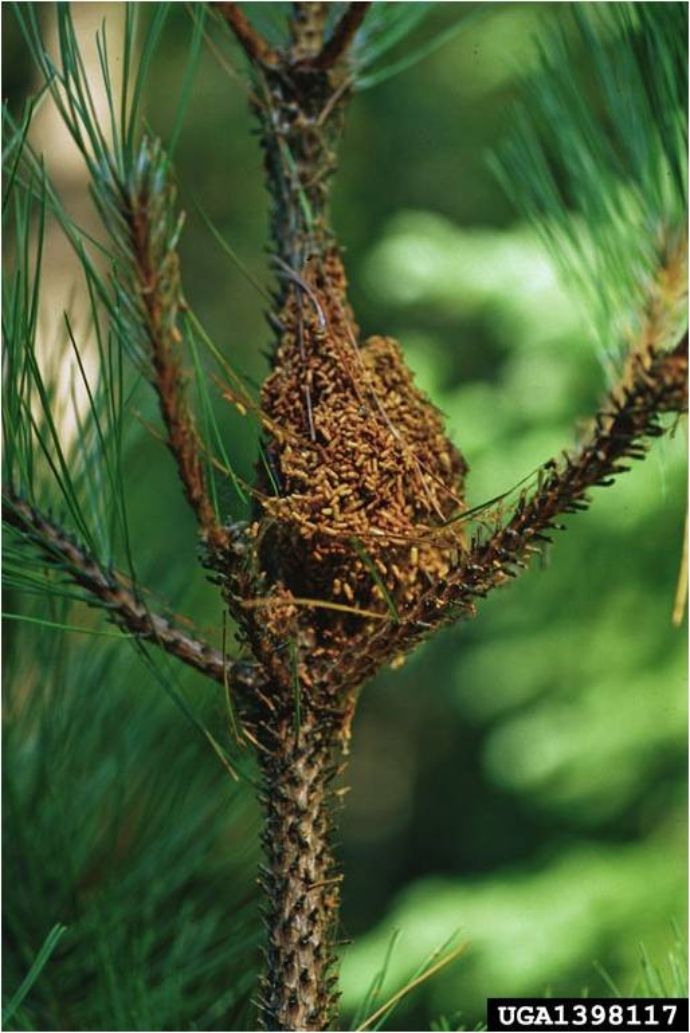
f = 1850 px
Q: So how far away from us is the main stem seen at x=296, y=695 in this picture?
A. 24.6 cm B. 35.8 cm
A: B.
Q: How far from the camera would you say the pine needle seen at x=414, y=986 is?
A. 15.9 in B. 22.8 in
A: A.
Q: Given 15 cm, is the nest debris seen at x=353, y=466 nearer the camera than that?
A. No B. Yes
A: A.
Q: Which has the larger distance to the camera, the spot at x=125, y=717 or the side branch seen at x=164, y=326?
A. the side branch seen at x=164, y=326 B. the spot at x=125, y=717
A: B.
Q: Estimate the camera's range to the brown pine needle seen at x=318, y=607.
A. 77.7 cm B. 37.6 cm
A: B.
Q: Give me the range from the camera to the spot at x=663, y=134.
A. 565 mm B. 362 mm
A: B.
